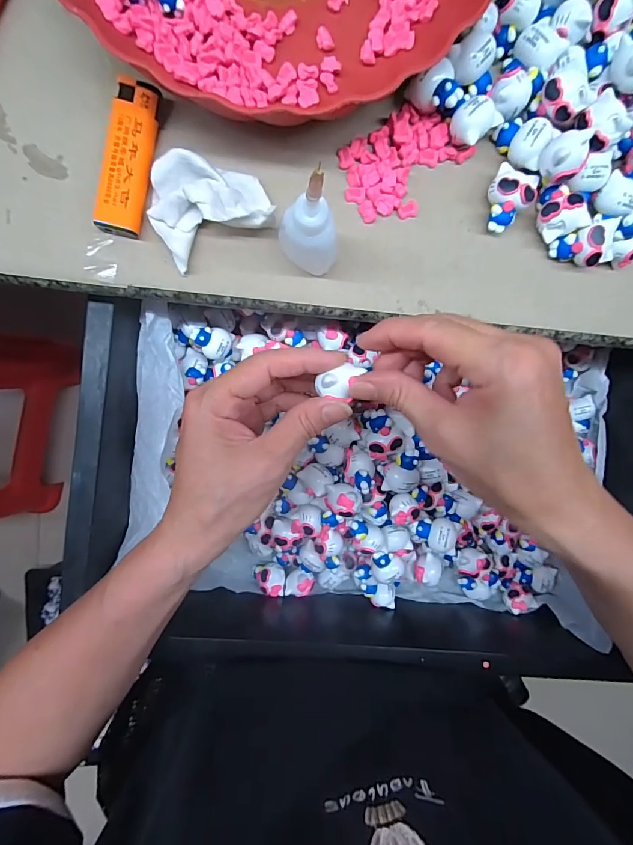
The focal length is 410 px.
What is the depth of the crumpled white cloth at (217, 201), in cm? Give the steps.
Opposite edges: (159, 237), (257, 178)
Actual size ≈ 6.5 cm
Apparent size = √((257 - 159)² + (237 - 178)²) = 114 px
Distance from the camera = focal length · actual size / apparent size = 410 · 6.5 / 114 = 23.4 cm
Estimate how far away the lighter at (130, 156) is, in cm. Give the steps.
Opposite edges: (141, 81), (114, 232)
Actual size ≈ 8.7 cm
Apparent size = √((141 - 114)² + (232 - 81)²) = 153 px
Distance from the camera = focal length · actual size / apparent size = 410 · 8.7 / 153 = 23.3 cm
